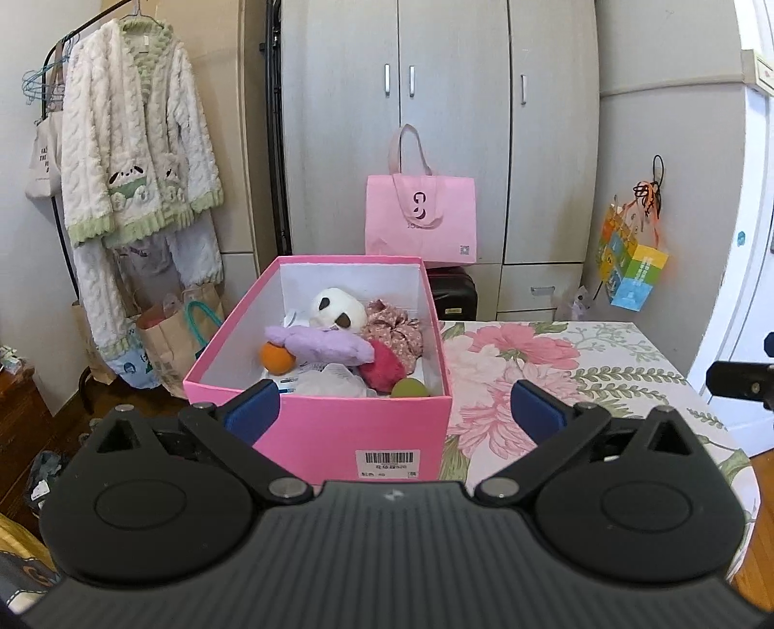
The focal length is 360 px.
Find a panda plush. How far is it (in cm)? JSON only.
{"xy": [336, 307], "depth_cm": 45.0}
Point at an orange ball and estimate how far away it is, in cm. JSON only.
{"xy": [276, 358], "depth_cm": 38.3}
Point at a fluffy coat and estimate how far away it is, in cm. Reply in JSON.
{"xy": [136, 155], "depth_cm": 71.0}
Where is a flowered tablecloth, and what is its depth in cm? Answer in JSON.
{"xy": [557, 358], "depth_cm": 46.1}
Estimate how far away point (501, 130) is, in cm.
100.6
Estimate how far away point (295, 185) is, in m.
1.045
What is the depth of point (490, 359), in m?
0.463
